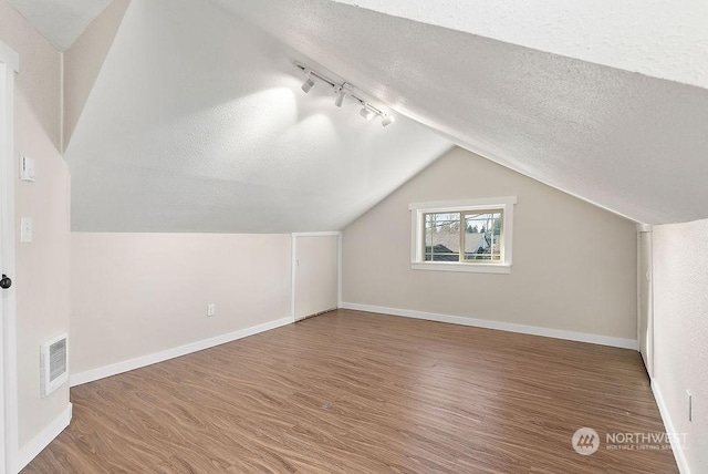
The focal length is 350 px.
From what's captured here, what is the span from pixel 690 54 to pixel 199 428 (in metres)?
2.66

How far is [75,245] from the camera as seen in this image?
2785 mm

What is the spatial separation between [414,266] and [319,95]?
3106 millimetres

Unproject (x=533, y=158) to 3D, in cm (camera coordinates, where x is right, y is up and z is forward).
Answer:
(88, 38, 171)

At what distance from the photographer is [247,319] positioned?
430 centimetres

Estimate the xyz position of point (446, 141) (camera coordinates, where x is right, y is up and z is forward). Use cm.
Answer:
(123, 127, 466)

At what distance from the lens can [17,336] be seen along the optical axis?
177cm

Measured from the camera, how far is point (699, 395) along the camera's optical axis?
1.48 m

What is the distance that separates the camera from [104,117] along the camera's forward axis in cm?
208

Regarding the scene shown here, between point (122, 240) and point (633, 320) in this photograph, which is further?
point (633, 320)

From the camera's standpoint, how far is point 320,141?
338 cm

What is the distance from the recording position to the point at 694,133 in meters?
0.60

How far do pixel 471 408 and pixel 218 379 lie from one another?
2.03 meters

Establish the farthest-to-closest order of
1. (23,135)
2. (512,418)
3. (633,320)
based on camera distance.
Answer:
(633,320), (512,418), (23,135)

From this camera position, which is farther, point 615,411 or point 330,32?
point 615,411

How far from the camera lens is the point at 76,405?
244cm

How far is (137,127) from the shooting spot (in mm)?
2234

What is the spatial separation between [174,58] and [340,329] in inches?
139

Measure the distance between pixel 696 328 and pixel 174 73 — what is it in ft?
9.60

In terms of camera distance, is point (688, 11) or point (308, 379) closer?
point (688, 11)

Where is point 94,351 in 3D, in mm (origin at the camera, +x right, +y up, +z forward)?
(-2137, -943, 2893)

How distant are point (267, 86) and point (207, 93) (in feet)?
1.42

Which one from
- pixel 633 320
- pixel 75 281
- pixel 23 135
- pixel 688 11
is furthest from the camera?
pixel 633 320
